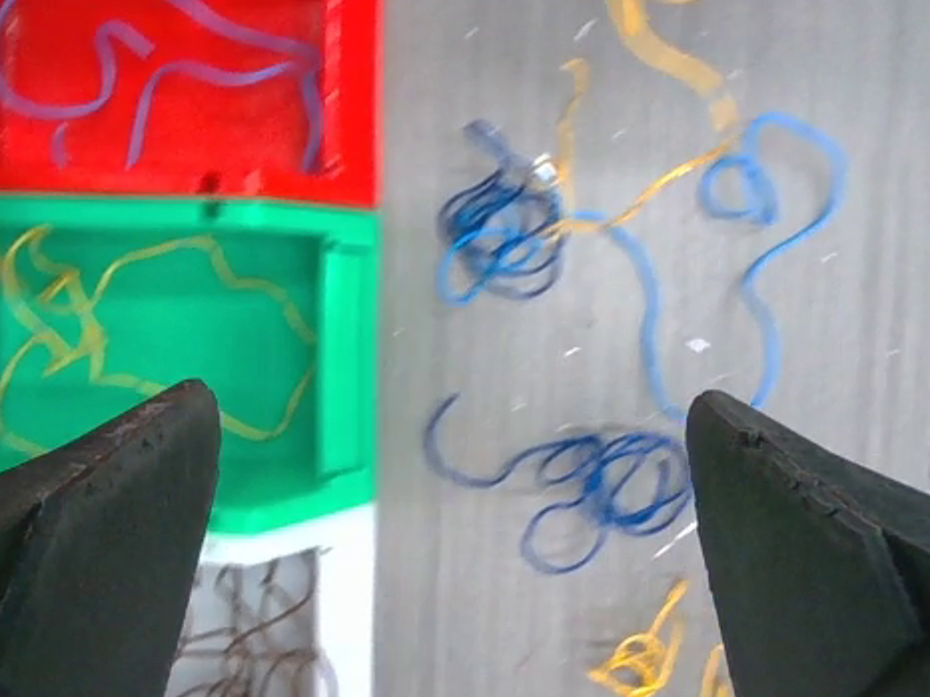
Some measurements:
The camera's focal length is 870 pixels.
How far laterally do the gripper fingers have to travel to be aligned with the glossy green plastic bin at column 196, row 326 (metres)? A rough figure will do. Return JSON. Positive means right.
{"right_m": -0.12}

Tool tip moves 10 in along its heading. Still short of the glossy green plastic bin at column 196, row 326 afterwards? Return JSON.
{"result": false}

